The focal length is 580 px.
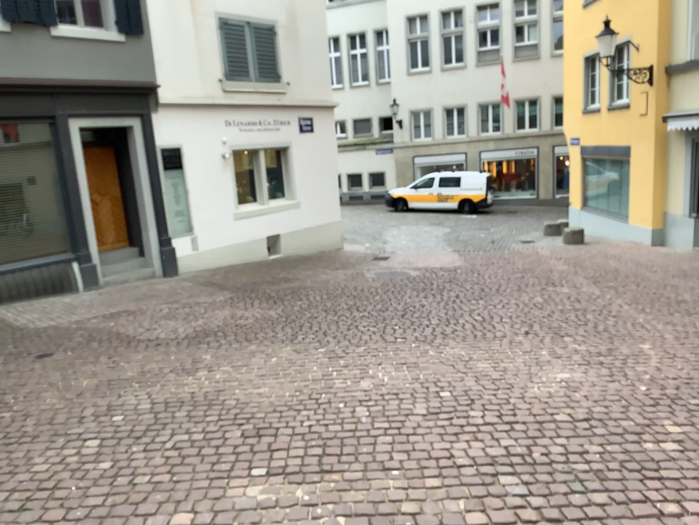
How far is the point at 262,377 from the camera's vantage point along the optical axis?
486 cm

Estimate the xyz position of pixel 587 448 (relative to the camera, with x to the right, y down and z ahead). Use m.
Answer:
(1.38, 1.05, 3.28)

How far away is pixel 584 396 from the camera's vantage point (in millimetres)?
4094

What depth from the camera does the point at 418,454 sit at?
327 centimetres

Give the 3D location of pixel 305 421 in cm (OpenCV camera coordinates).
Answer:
(-25, 104, 381)

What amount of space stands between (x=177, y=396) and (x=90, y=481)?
1.36 metres

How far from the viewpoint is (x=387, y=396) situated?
422 cm

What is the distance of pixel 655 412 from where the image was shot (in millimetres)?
3756

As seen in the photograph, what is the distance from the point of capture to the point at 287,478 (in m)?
3.03

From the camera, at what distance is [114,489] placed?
117 inches

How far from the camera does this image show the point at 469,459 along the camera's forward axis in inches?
125

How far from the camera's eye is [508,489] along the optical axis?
286cm

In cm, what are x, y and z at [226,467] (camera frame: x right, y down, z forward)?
(-64, 113, 318)

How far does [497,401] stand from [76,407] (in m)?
3.07
